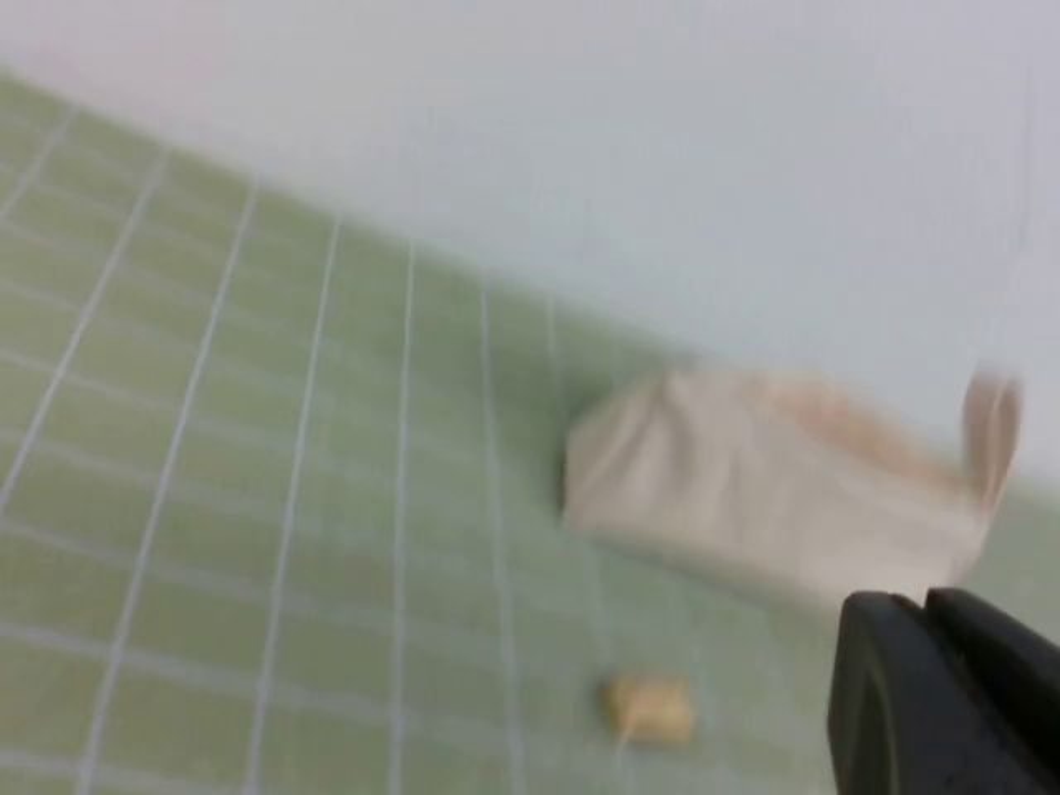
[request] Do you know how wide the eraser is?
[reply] 2.8 centimeters
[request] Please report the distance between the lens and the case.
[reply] 44.7 centimeters
